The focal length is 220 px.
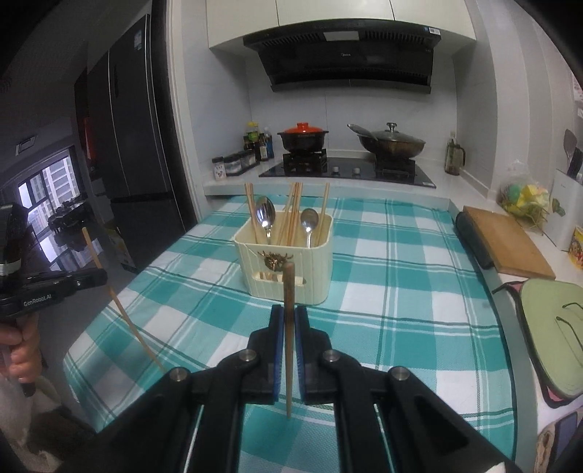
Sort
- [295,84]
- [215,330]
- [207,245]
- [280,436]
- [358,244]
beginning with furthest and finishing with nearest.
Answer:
[295,84] > [207,245] > [358,244] > [215,330] > [280,436]

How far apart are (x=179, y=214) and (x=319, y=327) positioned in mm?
953

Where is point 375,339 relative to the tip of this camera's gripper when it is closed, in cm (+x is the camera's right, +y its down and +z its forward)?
(14.0, 10.4, 19.0)

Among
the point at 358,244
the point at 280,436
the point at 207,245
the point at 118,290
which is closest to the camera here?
the point at 280,436

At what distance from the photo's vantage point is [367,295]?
15.73 inches

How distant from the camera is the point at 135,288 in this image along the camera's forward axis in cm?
47.4

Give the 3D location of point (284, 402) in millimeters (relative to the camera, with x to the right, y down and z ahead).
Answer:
(-4, 203, 251)

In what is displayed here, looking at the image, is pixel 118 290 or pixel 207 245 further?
pixel 118 290

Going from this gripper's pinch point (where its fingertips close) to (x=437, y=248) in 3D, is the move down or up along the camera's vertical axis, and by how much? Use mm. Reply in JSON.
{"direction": "up", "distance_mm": 45}

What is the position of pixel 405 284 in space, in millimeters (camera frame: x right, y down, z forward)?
(241, 67, 408)

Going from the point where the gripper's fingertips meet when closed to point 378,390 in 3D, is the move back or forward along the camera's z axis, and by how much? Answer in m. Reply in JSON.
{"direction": "back", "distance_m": 0.067}

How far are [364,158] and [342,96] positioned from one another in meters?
0.386

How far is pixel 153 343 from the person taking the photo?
33.8cm

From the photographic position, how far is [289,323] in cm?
11.8

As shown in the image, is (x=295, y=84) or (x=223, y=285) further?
(x=295, y=84)

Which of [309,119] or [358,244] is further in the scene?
[309,119]

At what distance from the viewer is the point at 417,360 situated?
27.0 centimetres

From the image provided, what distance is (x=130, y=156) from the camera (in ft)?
3.106

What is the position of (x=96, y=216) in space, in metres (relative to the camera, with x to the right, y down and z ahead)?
(-2.435, -0.450, 2.051)

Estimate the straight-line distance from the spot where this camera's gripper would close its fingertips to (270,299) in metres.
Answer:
0.295

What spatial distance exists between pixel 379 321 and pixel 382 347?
0.177 feet

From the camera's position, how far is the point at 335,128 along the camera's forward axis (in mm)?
1146

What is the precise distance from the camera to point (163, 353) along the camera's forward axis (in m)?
0.320

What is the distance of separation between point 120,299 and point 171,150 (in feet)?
2.268

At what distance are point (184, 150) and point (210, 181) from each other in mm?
216

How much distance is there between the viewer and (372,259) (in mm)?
490

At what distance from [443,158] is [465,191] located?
45.6cm
